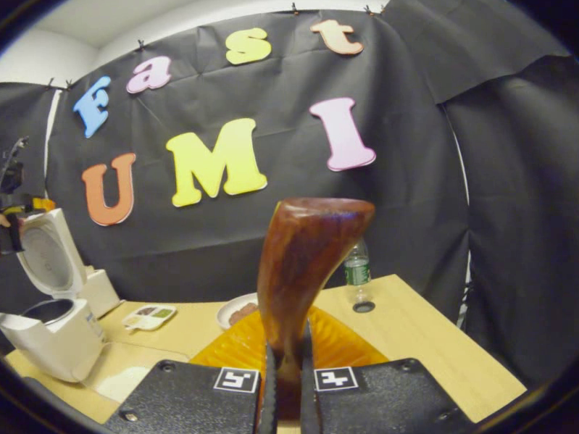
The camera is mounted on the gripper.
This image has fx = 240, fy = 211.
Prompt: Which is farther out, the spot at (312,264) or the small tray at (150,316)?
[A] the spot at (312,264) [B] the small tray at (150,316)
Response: B

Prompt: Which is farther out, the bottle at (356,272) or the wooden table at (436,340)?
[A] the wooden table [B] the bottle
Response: B

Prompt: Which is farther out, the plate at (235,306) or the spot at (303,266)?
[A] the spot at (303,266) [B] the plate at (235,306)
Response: B

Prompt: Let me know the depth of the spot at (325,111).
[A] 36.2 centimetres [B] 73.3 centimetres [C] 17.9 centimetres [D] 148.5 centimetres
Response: B

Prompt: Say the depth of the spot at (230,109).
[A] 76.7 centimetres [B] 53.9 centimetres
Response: A

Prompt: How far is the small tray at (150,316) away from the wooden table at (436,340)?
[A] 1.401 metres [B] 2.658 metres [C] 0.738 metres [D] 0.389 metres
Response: C

